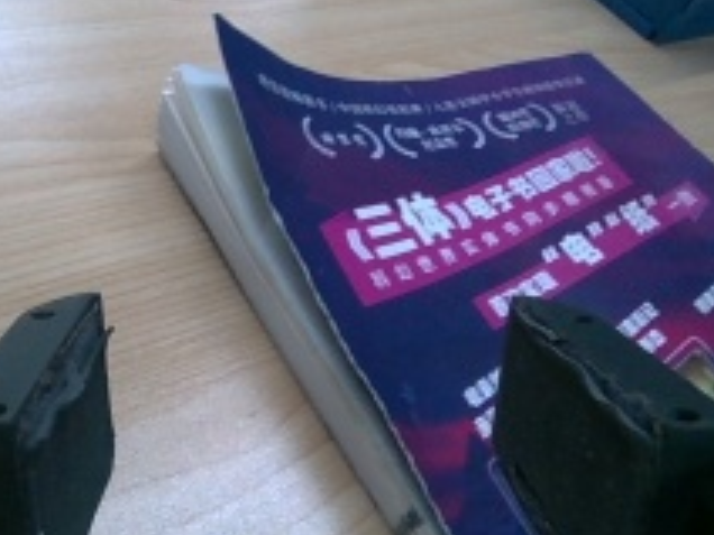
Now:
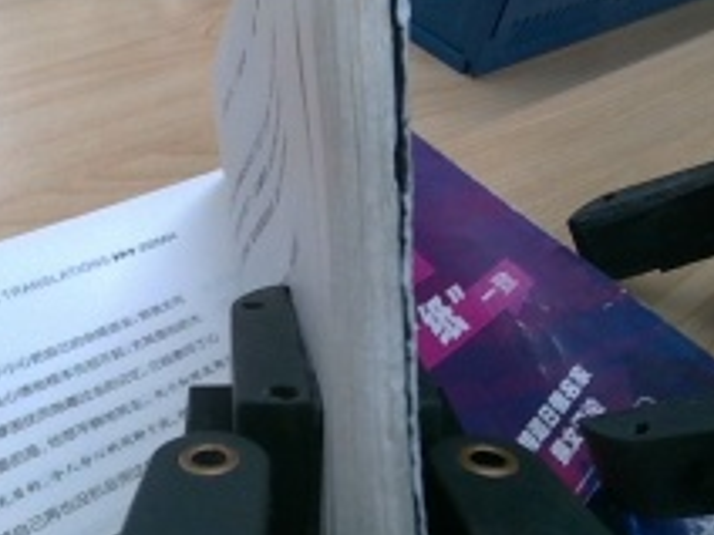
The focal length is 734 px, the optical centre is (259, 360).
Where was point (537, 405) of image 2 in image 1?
[709, 283]
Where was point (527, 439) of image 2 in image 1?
[701, 303]
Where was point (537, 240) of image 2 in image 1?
[712, 173]
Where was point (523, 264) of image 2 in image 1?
[701, 188]
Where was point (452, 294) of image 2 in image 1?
[646, 200]
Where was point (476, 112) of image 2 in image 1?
[658, 73]
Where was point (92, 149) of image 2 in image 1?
[364, 49]
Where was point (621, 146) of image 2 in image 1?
out of view
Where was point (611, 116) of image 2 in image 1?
out of view
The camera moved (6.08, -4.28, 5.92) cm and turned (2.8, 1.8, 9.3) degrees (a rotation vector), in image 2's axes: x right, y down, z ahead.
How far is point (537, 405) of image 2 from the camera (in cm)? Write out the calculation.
Match in image 1: (709, 283)
Lens distortion: small
With the camera's turn undone = (709, 283) rotated by (-2.8, -1.8, -9.3) degrees = (660, 252)
Shift in y = 252 - 405 = -153 px
Pixels from centre = 252 - 360 = -108 px
Depth = (focal length * move down - pixels from centre * move ahead) / shift = (734 * (-4.28) - (-108) * 5.92) / (-153) = (-3141.52 - (-639.36)) / (-153) = -2502.16 / (-153) = 16.4 cm
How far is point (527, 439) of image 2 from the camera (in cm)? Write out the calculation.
Match in image 1: (701, 303)
Lens distortion: small
With the camera's turn undone = (701, 303) rotated by (-2.8, -1.8, -9.3) degrees = (656, 272)
Shift in y = 272 - 439 = -167 px
Pixels from centre = 272 - 360 = -88 px
Depth = (focal length * move down - pixels from centre * move ahead) / shift = (734 * (-4.28) - (-88) * 5.92) / (-167) = (-3141.52 - (-520.96)) / (-167) = -2620.56 / (-167) = 15.7 cm
